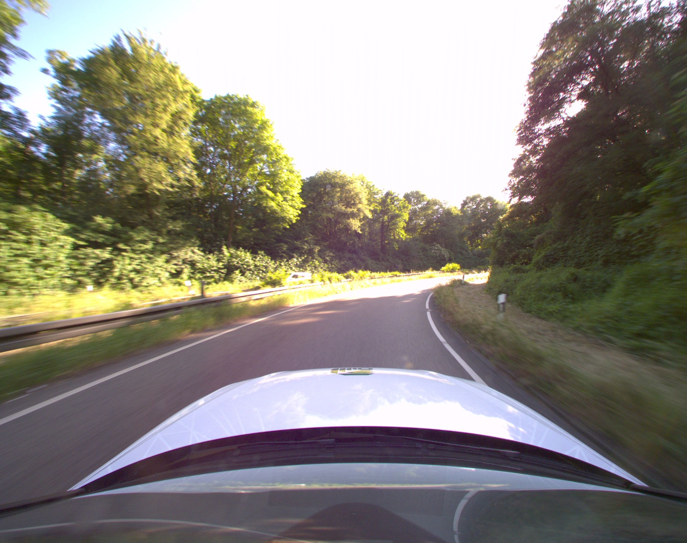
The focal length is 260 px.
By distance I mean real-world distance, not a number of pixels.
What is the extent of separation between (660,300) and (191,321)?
10137mm

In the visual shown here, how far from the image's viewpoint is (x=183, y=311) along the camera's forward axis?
20.8 ft

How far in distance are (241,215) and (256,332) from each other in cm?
2626

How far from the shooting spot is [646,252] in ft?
28.5

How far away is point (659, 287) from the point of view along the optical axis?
6089 mm

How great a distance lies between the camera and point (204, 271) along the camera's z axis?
2274 centimetres

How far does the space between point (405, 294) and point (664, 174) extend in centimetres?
1184

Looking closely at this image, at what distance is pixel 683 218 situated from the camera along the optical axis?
5.08m

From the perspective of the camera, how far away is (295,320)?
302 inches

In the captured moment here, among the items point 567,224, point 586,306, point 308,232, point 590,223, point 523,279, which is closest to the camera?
point 586,306

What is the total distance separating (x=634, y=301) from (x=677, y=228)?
1814mm

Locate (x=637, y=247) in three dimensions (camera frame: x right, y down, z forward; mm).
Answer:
(10125, -787, 9004)

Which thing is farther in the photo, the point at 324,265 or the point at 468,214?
the point at 468,214

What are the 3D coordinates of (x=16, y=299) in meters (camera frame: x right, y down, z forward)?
(-14.12, 1.23, 10.95)

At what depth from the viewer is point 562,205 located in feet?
50.9

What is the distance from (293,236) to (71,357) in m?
32.8

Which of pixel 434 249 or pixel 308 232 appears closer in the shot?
pixel 308 232

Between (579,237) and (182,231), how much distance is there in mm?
29950

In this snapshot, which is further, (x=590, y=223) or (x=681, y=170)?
(x=590, y=223)

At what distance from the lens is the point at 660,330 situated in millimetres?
5102

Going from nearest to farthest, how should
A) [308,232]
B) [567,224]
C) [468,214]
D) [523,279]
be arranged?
[523,279] < [567,224] < [308,232] < [468,214]

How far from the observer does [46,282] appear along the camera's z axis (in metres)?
13.5

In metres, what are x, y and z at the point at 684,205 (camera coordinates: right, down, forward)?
(6.31, -1.20, 4.82)
